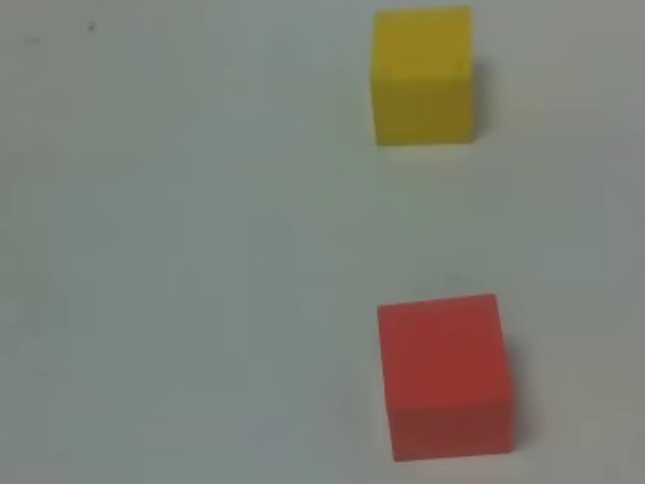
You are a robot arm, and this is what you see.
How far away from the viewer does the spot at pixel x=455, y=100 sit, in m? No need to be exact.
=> It's about 0.46 m away.
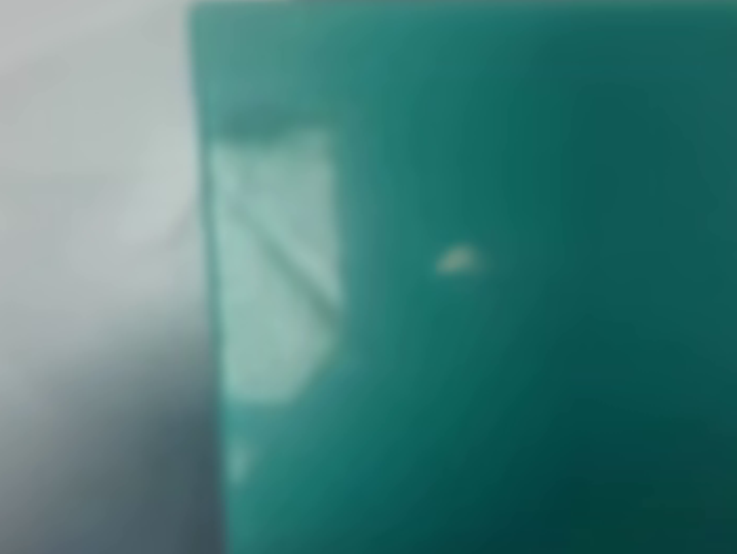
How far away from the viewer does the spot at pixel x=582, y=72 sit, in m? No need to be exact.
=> It's about 0.08 m away.
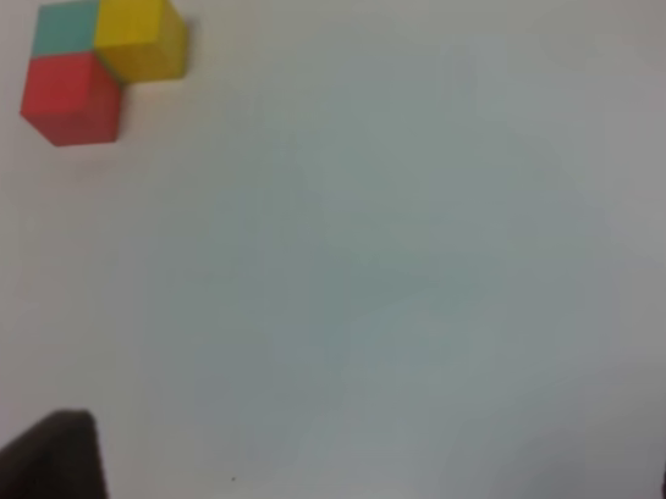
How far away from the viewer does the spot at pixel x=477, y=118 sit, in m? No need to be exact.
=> It's about 0.43 m away.
